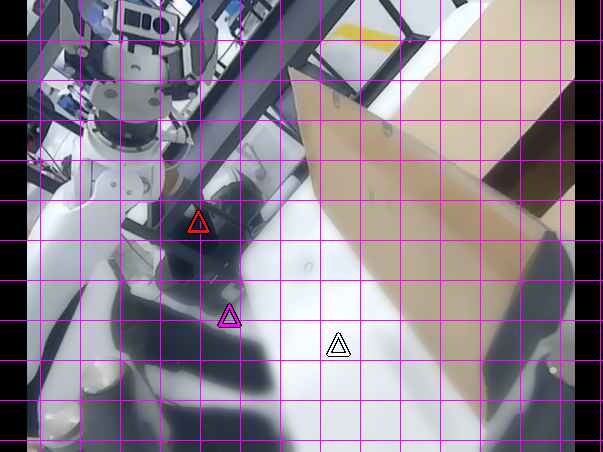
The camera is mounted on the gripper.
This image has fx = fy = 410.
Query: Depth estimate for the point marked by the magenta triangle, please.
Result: Its depth is about 162.5 centimeters.
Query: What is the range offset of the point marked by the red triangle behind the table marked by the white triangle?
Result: Around 99.2 centimeters deeper.
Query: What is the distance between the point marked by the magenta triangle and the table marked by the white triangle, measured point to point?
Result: About 119.8 centimeters apart.
